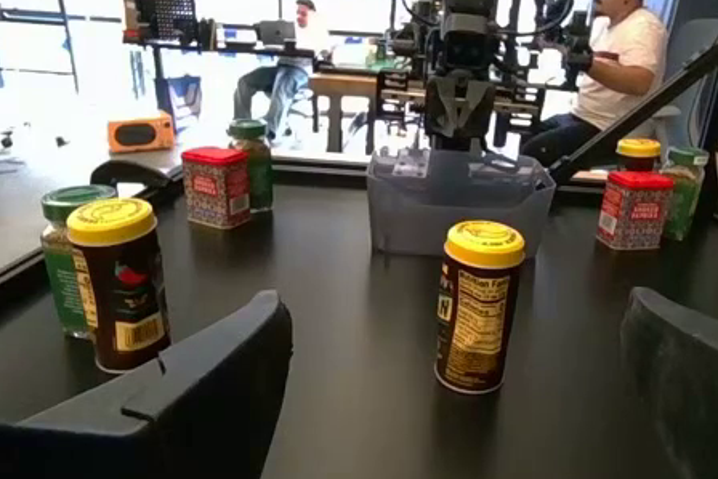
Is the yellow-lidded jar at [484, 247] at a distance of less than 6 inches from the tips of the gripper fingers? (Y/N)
N

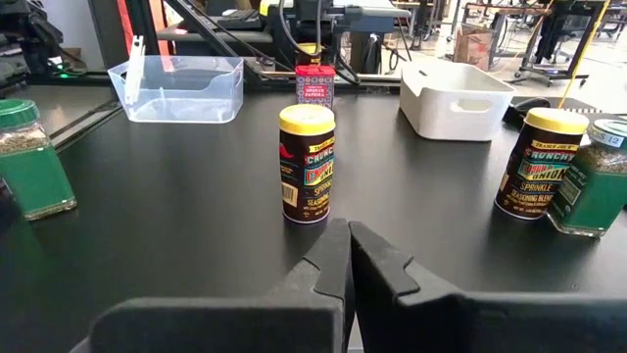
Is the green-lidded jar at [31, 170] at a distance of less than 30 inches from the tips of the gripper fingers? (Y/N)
Y

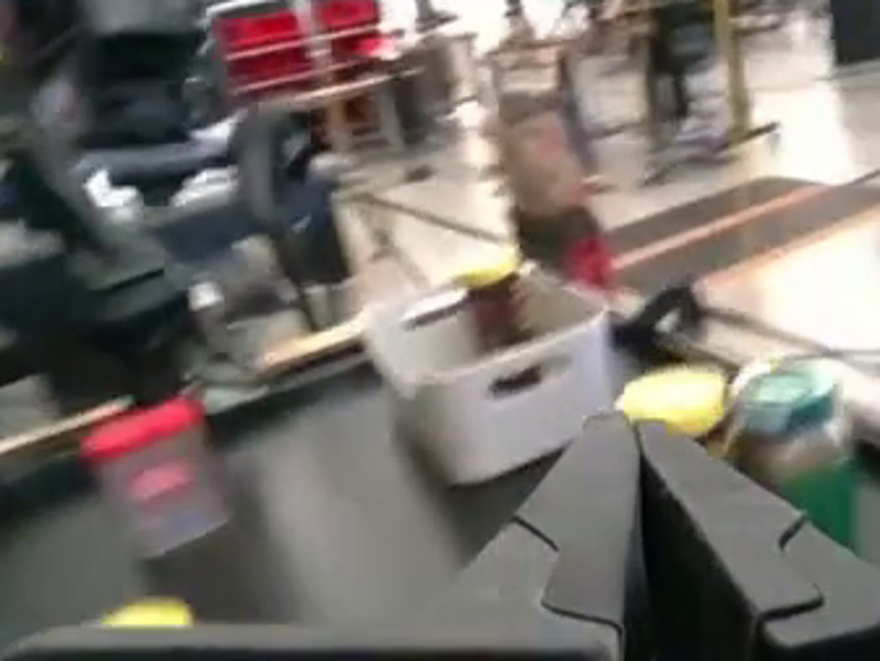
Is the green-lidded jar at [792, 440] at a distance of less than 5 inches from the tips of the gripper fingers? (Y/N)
N

